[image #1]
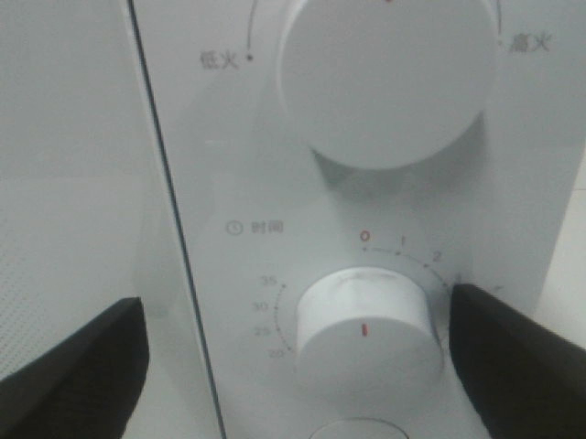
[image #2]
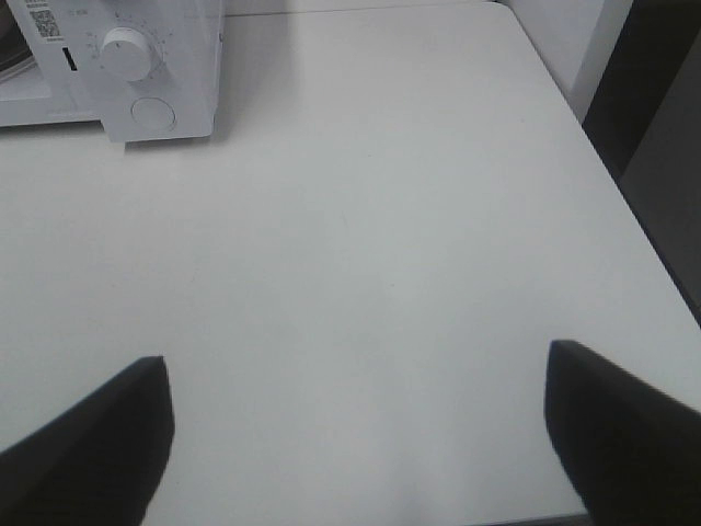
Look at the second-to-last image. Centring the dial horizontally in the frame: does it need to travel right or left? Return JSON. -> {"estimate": "left"}
